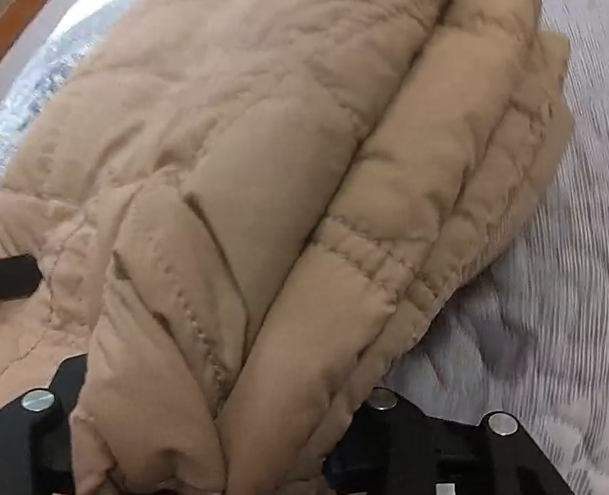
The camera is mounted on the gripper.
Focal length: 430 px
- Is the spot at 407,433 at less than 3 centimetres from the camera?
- No
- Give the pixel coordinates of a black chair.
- This photo doesn't show any black chair.
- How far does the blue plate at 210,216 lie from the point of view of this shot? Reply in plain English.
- There isn't a blue plate in this view.
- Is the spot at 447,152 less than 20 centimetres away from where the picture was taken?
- Yes
